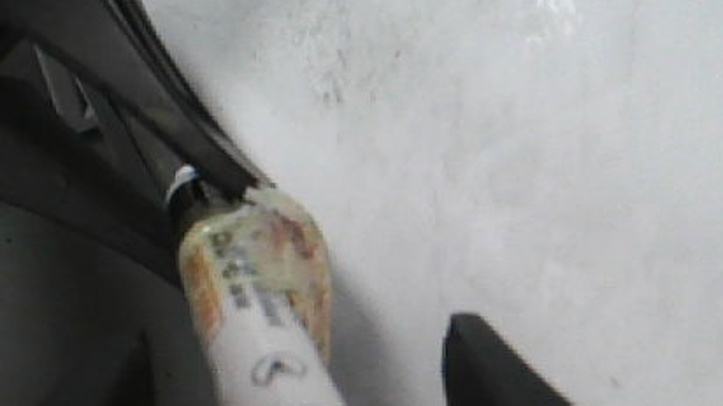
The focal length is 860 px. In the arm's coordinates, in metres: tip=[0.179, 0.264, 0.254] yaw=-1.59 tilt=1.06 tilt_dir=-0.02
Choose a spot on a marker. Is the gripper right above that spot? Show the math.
Marker: at (253, 266)
Where the gripper would land: (306, 377)
Gap right in the picture ≈ -0.008 m
Gap up in the picture ≈ 0.023 m
Picture right, in the arm's axes = (cos(yaw), sin(yaw)) = (cos(-1.59), sin(-1.59)) = (-0.019, -1.000)
Picture up, in the arm's axes = (-sin(yaw), cos(yaw)) = (1.000, -0.019)
Move = gap right × picture right + gap up × picture up = -0.008 × (-0.019, -1.000) + 0.023 × (1.000, -0.019) = (0.023, 0.008) m
New position = tip + move = (0.179, 0.264) + (0.023, 0.008) = (0.202, 0.272) m
Length of the move = √(0.023² + 0.008²) = 0.024 m
Lined up (within 0.02 m)? 0.024 ≥ 0.02, so no
